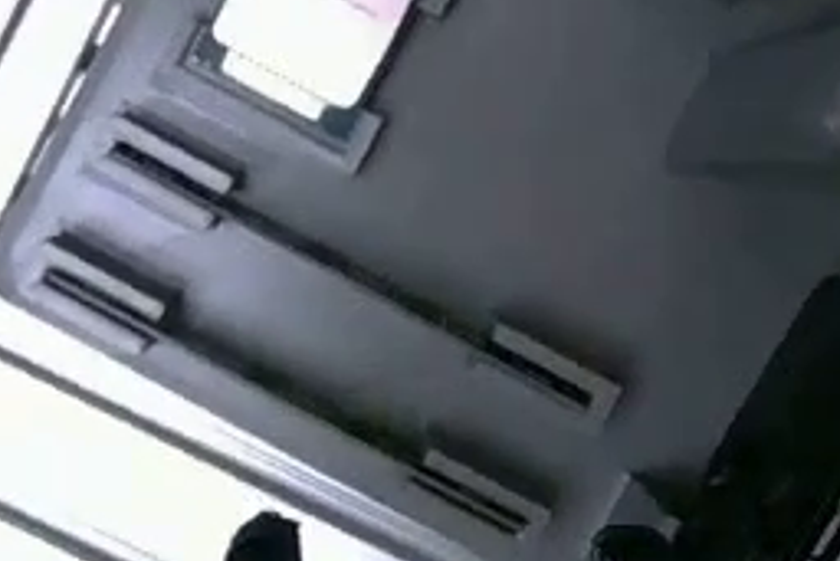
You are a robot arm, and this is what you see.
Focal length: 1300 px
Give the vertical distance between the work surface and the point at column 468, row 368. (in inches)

0.6 in

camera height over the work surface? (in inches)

13.8 in

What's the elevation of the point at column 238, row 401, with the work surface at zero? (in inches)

0.6 in

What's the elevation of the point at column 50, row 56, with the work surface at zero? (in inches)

0.0 in

